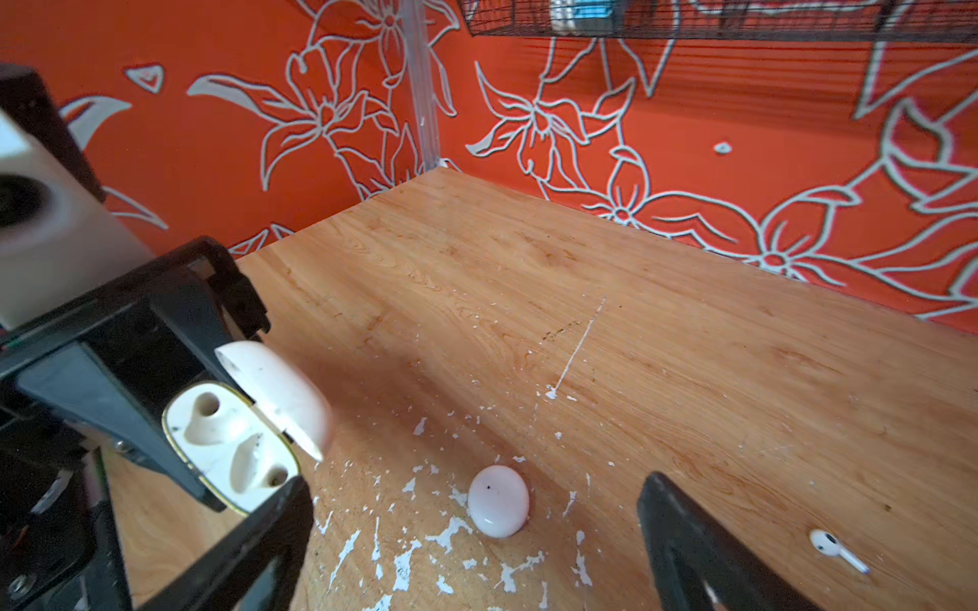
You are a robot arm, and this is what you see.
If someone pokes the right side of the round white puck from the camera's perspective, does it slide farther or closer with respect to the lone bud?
Farther
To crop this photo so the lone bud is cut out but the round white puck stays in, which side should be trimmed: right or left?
Right
